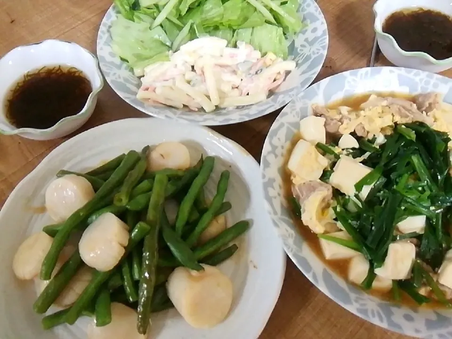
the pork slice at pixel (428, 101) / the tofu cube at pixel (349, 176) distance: 0.088 metres.
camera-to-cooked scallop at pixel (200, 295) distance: 0.392 metres.
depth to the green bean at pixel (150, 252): 0.396 metres.
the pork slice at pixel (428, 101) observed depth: 0.457 metres.
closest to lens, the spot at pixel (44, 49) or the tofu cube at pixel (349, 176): The tofu cube at pixel (349, 176).
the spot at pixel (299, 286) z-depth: 0.431 metres.
